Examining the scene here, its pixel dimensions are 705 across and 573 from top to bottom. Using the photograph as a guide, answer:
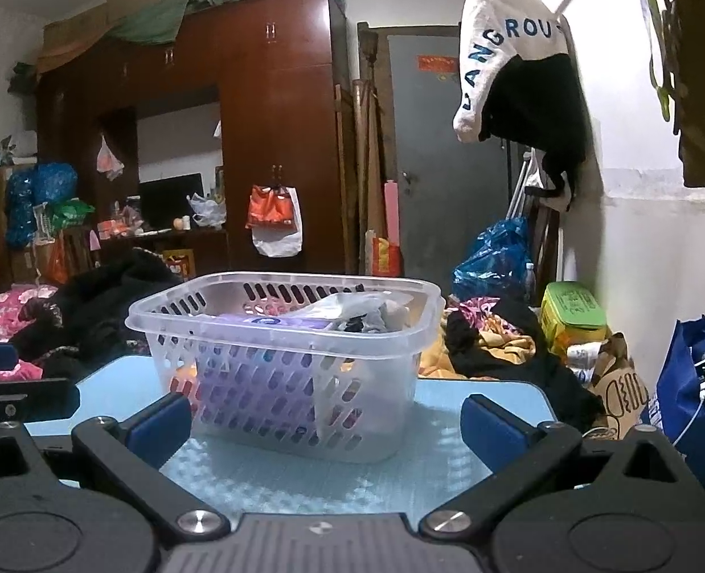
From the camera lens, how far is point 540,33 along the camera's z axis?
1.196m

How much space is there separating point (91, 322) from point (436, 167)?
2.221 m

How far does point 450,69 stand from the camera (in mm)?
2493

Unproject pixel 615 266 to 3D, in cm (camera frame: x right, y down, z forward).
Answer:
(75.8, -6.3, 105.5)

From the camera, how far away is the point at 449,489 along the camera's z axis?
0.998ft

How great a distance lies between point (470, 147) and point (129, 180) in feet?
8.713

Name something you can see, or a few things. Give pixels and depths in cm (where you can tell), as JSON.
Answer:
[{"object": "clear slotted plastic basket", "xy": [286, 366]}, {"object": "light blue table", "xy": [308, 477], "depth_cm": 32.5}]

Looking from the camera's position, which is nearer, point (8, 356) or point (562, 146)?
point (8, 356)

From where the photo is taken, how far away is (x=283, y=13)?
89.77 inches

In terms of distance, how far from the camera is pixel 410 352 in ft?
0.968

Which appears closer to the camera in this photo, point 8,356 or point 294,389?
point 8,356

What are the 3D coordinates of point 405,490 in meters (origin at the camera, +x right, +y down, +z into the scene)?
(0.043, 0.160, 0.307)

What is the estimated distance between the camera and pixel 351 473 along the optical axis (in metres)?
0.329

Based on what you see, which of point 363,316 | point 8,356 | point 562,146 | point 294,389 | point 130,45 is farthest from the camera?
point 130,45

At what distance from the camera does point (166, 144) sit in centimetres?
310.1

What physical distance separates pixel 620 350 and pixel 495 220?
187.6 centimetres

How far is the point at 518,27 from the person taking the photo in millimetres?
1176

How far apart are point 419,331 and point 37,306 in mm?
1638
